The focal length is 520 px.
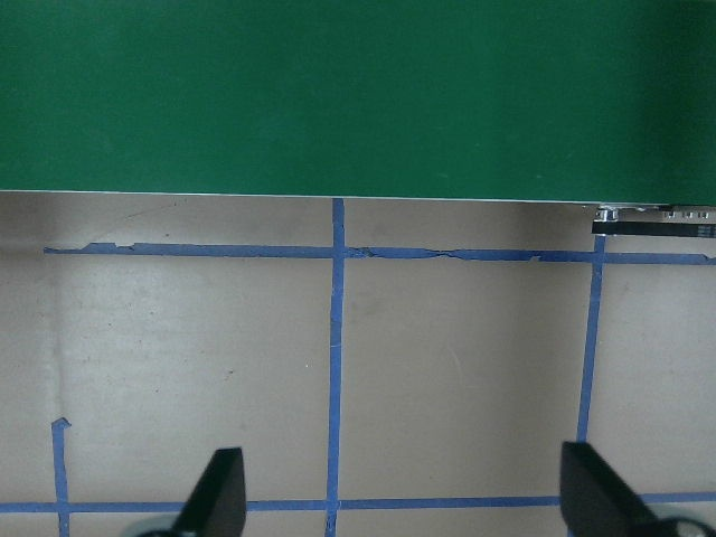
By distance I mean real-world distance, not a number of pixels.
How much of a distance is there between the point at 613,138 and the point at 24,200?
486 millimetres

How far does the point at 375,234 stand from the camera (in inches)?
18.44

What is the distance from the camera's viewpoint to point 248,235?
461mm

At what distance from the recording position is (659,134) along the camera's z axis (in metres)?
0.394

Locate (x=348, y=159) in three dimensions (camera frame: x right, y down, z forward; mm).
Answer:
(-10, -80, 381)

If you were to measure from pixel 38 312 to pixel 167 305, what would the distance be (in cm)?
11.2

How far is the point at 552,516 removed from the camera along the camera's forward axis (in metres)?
0.520

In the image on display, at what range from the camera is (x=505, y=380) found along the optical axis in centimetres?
49.7

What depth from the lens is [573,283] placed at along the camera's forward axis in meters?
0.488

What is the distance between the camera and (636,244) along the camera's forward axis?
48.6 centimetres

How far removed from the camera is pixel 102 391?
472 mm

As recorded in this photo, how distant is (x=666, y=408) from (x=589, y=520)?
18.25 inches

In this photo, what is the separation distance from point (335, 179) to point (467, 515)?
1.180 feet

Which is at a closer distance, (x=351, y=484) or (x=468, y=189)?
(x=468, y=189)

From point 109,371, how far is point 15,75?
0.835 feet

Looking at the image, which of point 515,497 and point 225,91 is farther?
point 515,497

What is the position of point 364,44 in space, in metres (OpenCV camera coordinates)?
(0.001, -0.161, 0.372)

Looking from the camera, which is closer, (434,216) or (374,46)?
(374,46)

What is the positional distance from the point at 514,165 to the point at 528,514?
1.158 ft

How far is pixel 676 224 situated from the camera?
1.433 ft

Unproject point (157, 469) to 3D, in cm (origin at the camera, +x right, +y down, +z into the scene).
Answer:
(-19.3, 19.0, 48.6)
